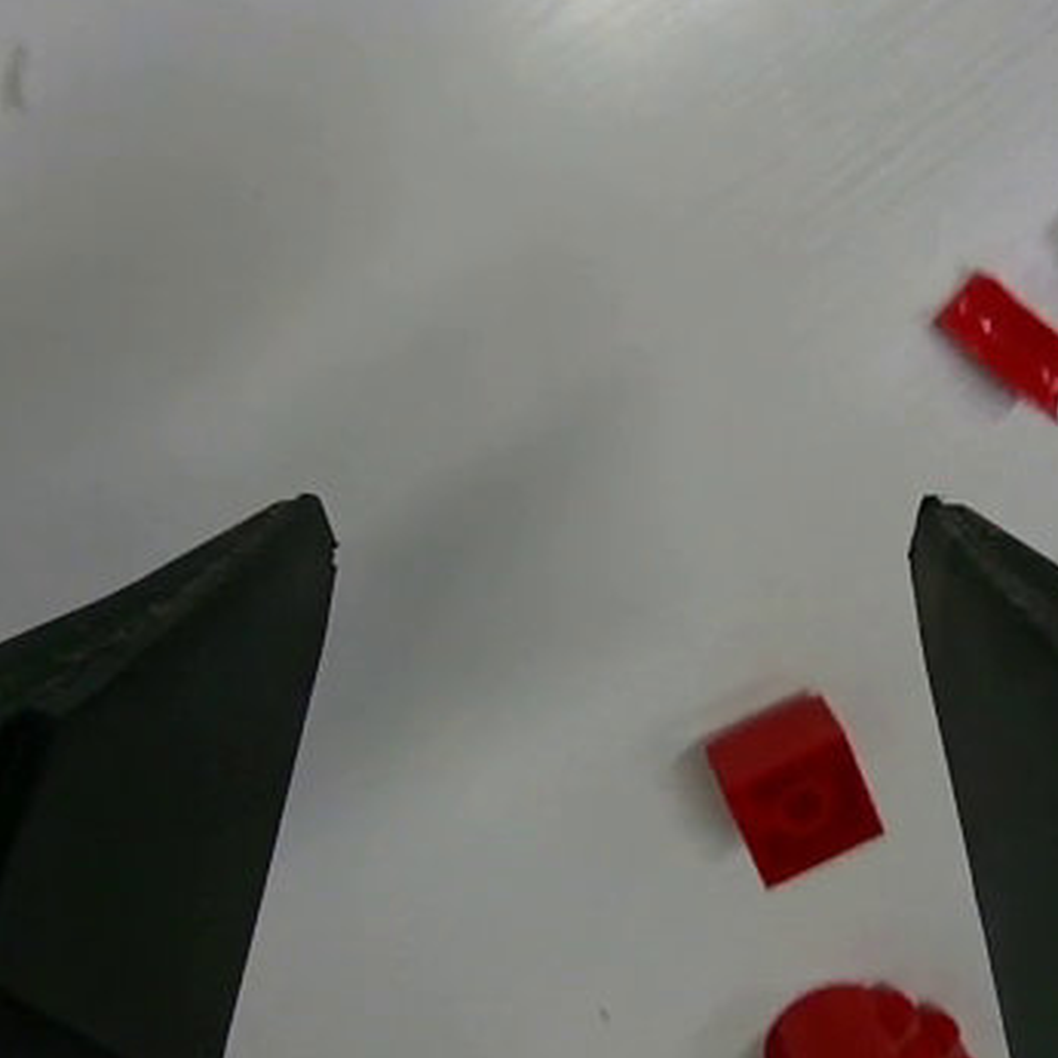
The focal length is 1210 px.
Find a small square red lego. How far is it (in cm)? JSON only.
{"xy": [786, 762], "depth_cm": 27.3}
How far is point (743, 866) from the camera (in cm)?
30.6
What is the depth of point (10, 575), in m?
0.252
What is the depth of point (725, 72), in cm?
25.4
